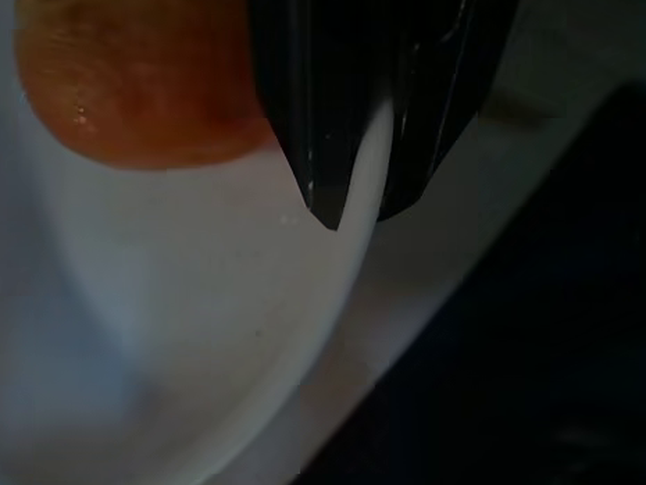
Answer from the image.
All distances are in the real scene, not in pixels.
The estimated distance from the point at (x=327, y=132) to the point at (x=378, y=207) is 1.7 centimetres.
The estimated distance from the point at (x=295, y=481) to the point at (x=342, y=139) is 94.7 centimetres.
The estimated distance from the point at (x=11, y=204) to the point at (x=178, y=334) is 7.2 centimetres.
Comparing the point at (x=11, y=204) with the point at (x=178, y=334), the nearer to the camera is the point at (x=178, y=334).
From the viewpoint of this photo, the point at (x=145, y=250) is 14.2 centimetres away.
The distance between the lens and the point at (x=295, y=481) is 92.0 centimetres.
